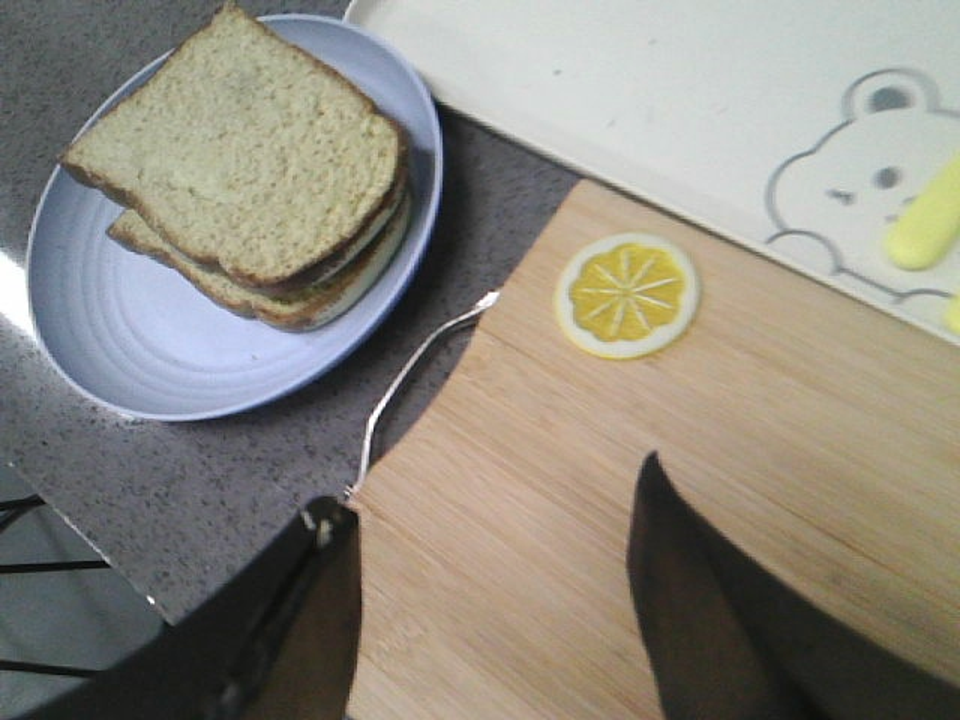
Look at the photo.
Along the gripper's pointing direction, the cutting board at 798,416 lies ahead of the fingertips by 15.4 centimetres.
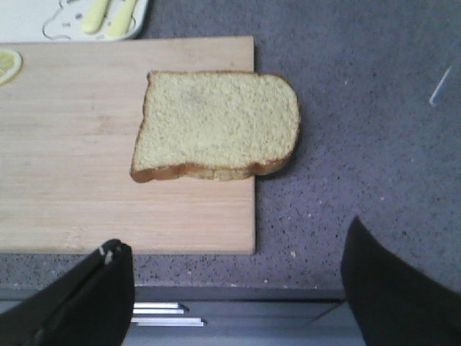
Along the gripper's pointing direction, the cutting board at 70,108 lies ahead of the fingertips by 24.8 centimetres.
